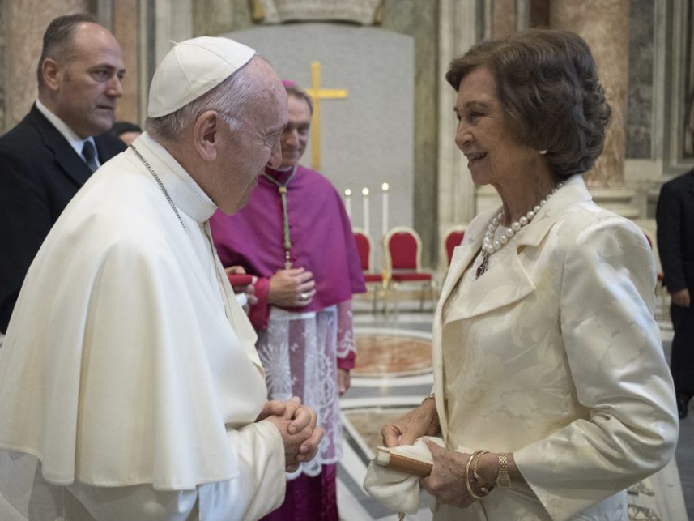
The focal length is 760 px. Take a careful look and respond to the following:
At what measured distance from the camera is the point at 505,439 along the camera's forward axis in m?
1.77

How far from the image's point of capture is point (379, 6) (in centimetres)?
1132

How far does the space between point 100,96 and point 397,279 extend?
6.69 m

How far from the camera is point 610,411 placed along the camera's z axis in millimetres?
1601

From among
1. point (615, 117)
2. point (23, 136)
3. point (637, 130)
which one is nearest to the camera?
point (23, 136)

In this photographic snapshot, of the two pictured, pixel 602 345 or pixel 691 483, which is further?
pixel 691 483

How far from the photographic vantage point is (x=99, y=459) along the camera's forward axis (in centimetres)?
133

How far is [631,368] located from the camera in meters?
1.59

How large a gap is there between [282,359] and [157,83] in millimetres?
1676

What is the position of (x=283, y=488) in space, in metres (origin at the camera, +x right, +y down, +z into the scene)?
(-0.14, 0.48, 1.62)

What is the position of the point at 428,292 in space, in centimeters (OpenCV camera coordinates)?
(115, 44, 1070)

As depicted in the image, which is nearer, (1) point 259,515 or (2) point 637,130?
(1) point 259,515

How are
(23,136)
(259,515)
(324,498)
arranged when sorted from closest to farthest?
(259,515)
(23,136)
(324,498)

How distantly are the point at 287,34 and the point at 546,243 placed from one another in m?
10.2

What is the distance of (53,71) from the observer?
2805mm

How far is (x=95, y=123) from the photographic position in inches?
112

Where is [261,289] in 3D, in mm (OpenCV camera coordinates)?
(-343, 116, 3047)

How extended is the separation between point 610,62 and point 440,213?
3578 millimetres

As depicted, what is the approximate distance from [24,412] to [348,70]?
10.5m

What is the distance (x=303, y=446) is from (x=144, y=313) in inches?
22.6

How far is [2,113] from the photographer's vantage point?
10.1m

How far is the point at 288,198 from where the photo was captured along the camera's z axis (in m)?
3.30
